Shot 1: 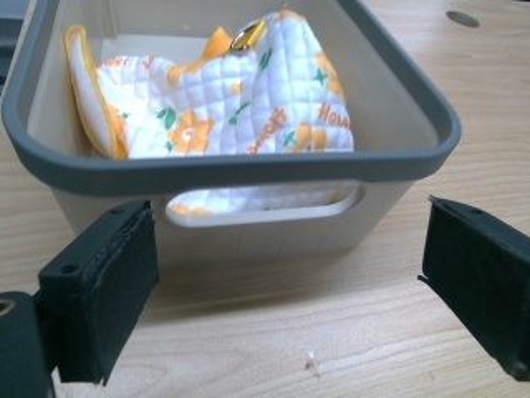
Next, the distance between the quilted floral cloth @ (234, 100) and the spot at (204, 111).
0.8 inches or so.
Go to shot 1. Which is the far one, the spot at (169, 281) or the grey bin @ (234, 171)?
The spot at (169, 281) is further.
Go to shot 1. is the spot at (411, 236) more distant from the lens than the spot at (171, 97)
yes
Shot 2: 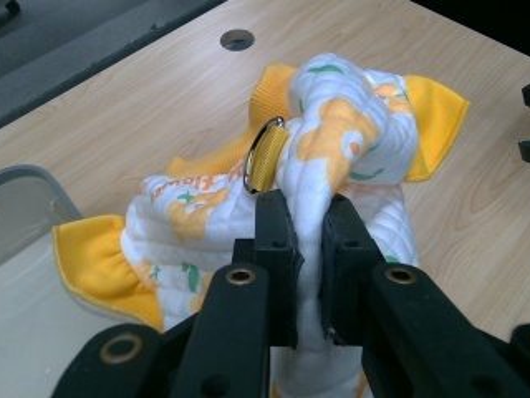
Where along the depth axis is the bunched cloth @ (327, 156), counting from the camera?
About 4.0 inches from the camera.
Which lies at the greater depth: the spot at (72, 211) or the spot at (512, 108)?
That's the spot at (512, 108).
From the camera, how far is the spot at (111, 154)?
16.2 inches.
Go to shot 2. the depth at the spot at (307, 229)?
Looks like 3.7 inches.
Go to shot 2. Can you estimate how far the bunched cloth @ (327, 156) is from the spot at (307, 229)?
Somewhere around 0.9 inches.
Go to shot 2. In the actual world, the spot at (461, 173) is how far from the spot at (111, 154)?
It's about 15.4 inches.
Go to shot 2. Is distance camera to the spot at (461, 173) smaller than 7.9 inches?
no
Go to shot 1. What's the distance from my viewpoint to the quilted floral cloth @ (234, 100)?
7.8 inches or so.
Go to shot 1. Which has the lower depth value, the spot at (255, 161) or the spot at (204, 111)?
Closer: the spot at (255, 161)
